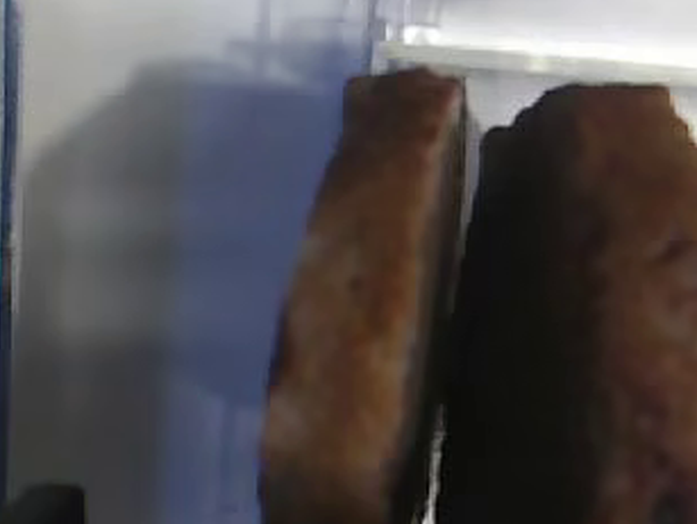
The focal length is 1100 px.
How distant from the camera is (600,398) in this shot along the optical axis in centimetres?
11.1

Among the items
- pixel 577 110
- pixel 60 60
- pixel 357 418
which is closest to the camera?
pixel 357 418

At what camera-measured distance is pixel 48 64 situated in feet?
0.605

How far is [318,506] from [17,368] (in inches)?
4.22

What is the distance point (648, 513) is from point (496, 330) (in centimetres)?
3.7

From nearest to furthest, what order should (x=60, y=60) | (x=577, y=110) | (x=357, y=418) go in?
(x=357, y=418) < (x=577, y=110) < (x=60, y=60)

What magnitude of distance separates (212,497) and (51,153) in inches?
2.73

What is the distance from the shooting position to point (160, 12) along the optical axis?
0.606ft

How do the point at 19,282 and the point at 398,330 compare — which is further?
the point at 19,282

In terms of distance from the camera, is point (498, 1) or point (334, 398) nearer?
point (334, 398)

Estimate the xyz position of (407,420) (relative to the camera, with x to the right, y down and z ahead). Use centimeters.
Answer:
(0.6, 1.6, 10.9)

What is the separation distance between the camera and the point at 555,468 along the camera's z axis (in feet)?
0.381

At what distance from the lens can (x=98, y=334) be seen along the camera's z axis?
0.195 metres

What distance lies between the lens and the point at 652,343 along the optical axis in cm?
10.9

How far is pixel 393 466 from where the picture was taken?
0.105 metres

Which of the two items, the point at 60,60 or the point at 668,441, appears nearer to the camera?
the point at 668,441

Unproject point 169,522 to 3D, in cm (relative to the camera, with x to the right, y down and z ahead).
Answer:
(-3.3, 4.9, 20.4)

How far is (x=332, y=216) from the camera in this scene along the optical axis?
0.111m

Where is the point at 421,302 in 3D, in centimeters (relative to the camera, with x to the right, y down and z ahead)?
(0.7, 0.4, 11.0)

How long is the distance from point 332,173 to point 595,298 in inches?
1.18

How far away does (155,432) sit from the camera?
200 millimetres

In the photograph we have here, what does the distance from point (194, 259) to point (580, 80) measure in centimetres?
7.3
